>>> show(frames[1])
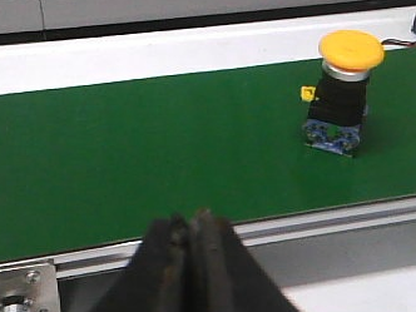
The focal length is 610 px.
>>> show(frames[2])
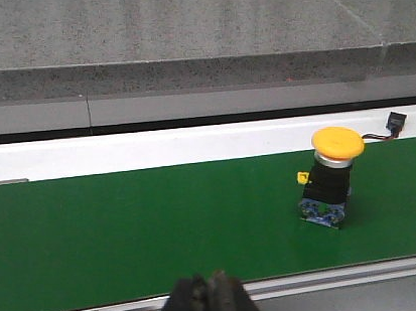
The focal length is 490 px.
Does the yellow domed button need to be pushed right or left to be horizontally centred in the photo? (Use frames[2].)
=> Left
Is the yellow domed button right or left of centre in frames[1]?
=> Right
